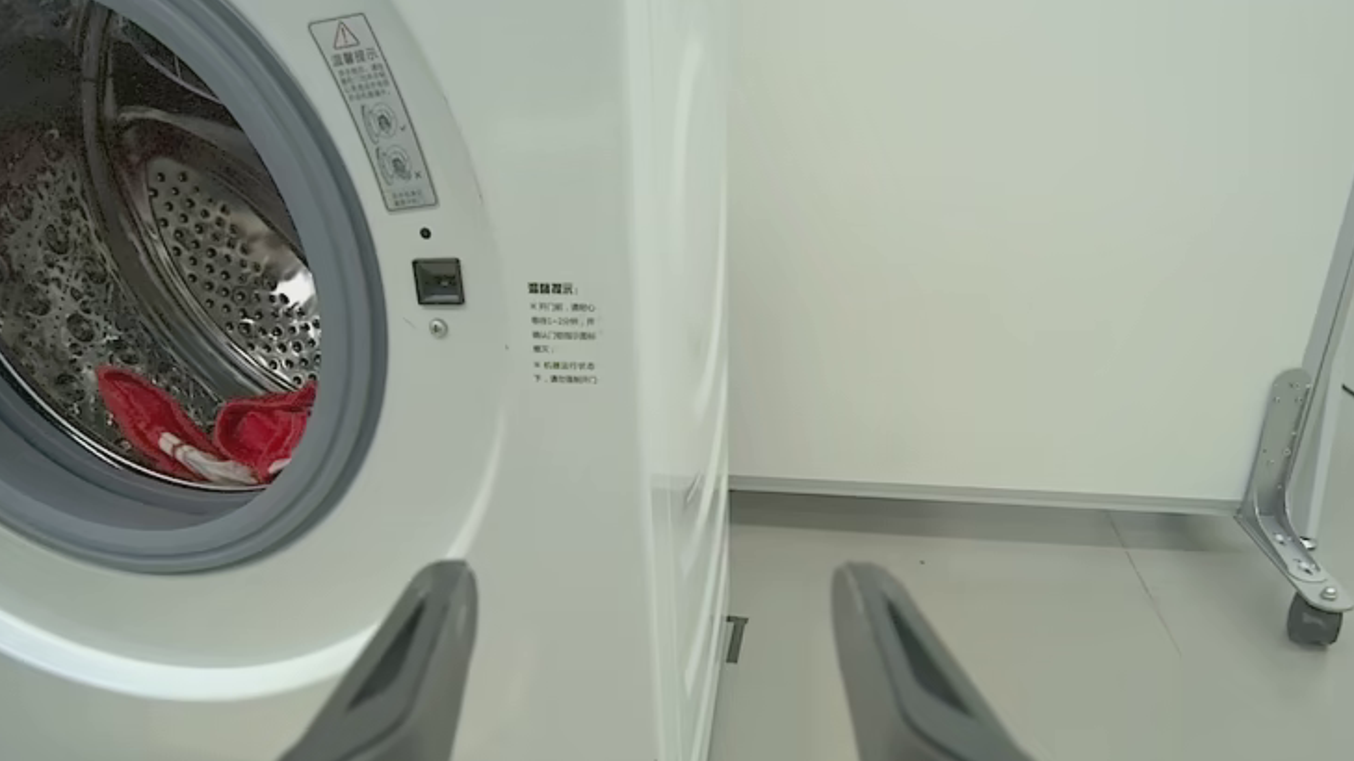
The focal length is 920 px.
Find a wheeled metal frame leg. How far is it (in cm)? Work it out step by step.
Location: (1315, 615)
Edges: (1268, 405), (1308, 645)
Apparent size = sqrt((1308 - 1268)^2 + (645 - 405)^2) = 243 px
Actual size: about 22.9 cm
Distance from the camera = focal length * actual size / apparent size = 920 * 22.9 / 243 = 86.7 cm
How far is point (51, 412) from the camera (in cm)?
53.9
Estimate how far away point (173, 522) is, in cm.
48.2
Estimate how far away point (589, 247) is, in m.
0.345
